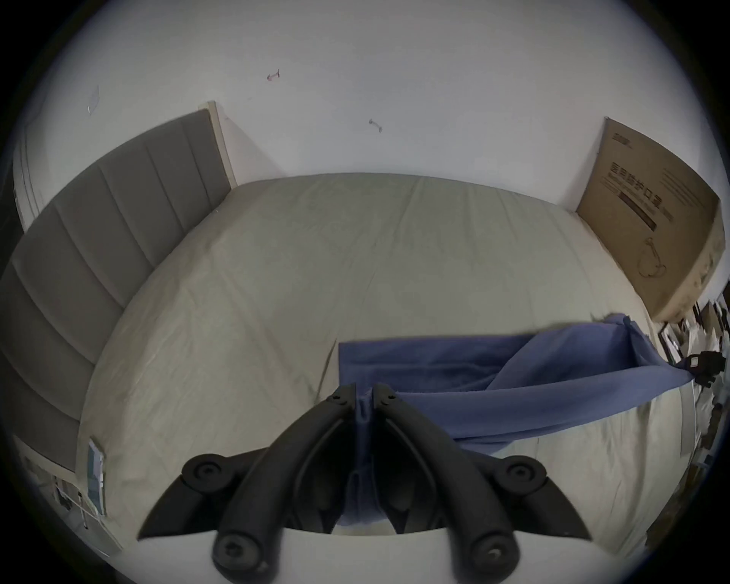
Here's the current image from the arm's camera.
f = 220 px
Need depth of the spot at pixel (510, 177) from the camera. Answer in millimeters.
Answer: Approximately 608 mm
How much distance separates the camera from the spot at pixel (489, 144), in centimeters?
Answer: Approximately 54 cm
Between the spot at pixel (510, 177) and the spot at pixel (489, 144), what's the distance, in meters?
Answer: Approximately 0.15 m
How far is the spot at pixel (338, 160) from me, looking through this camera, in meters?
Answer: Approximately 0.66 m
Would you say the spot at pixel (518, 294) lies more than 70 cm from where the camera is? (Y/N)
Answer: N
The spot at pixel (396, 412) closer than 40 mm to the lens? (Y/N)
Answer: N
